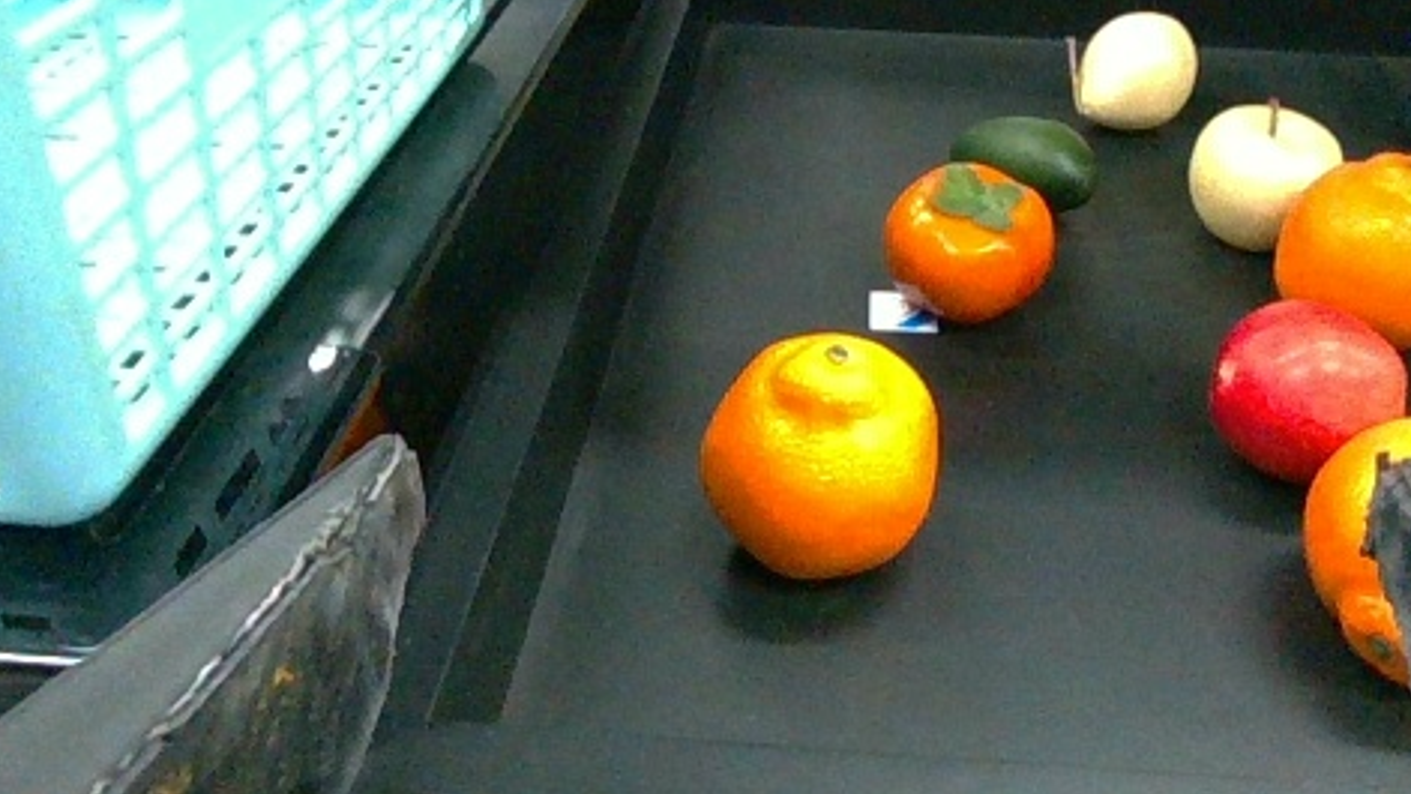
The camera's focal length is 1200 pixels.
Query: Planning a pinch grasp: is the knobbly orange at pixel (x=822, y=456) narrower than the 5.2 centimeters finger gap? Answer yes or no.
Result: no
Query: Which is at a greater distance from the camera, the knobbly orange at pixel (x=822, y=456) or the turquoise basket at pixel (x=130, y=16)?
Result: the knobbly orange
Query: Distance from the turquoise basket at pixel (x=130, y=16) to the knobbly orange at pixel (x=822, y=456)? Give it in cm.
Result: 29.1 centimeters
